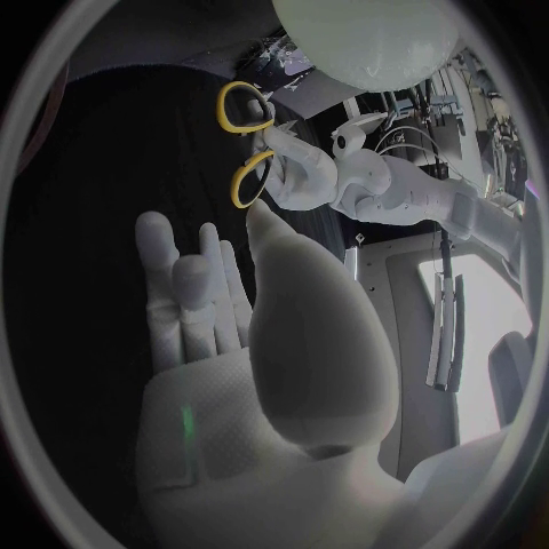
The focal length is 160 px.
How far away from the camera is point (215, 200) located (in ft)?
1.80

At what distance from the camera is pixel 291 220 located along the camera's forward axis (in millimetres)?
1053

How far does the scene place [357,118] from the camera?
1049 millimetres

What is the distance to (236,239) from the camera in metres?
0.63

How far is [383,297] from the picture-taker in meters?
1.65

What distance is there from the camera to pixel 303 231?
3.975 ft

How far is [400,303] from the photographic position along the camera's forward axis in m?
1.45

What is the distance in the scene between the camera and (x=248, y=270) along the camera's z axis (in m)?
0.69

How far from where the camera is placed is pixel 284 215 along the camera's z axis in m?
0.98
